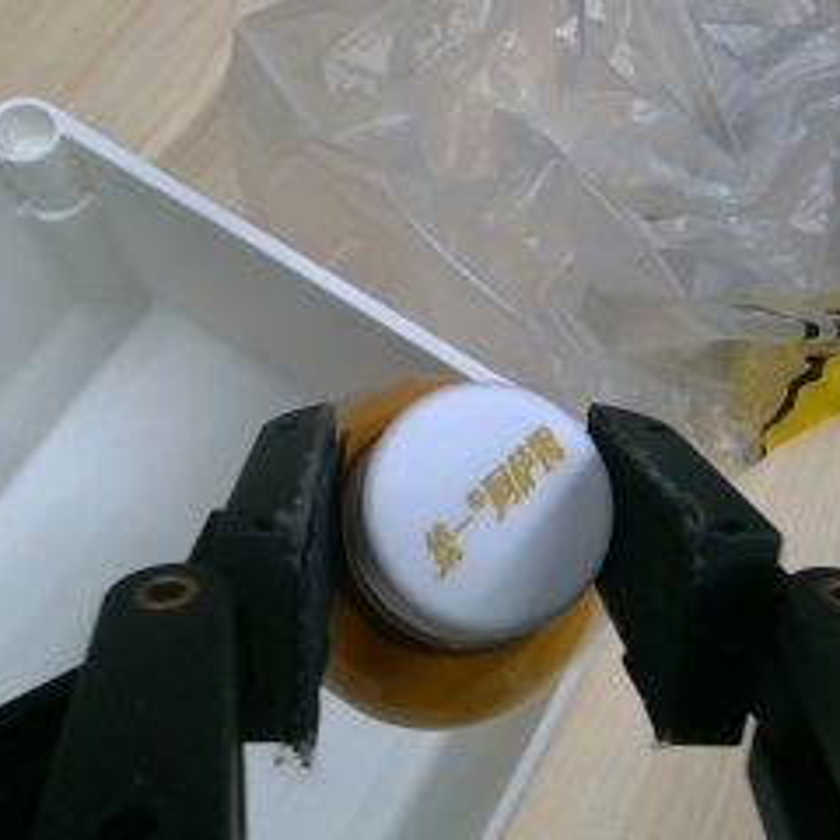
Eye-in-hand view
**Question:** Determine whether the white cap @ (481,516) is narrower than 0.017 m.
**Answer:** No

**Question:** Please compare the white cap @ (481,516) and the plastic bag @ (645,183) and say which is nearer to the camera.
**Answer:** The white cap

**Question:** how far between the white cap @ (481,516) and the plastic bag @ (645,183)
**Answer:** 157 mm

